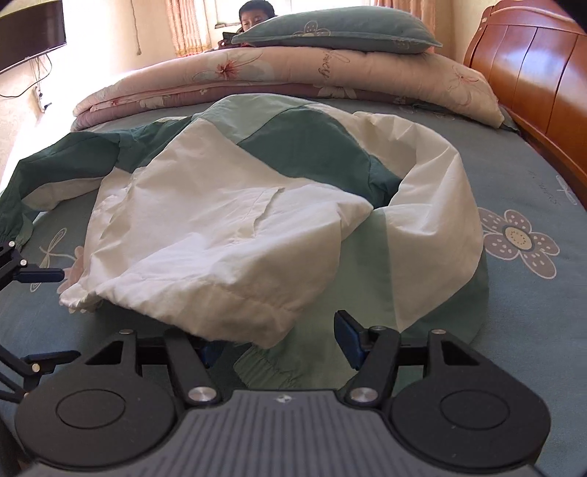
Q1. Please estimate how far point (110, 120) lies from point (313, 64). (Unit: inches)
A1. 37.1 in or so.

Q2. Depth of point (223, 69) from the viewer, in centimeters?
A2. Roughly 75.3 cm from the viewpoint.

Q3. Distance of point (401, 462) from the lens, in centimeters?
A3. About 3.5 cm.

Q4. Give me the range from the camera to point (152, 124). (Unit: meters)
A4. I'd estimate 0.434 m.

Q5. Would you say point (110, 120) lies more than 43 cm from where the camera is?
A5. yes

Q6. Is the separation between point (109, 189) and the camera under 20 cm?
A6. no

